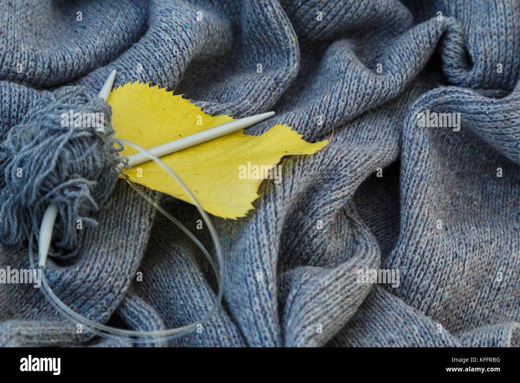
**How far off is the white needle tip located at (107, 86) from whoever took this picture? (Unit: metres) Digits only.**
0.264

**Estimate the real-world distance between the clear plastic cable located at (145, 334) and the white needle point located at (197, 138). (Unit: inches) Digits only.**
2.8

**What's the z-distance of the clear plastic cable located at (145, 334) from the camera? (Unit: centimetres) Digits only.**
24.0

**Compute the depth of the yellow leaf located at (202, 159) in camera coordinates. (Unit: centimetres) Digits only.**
25.4

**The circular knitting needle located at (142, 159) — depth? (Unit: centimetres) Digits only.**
24.8

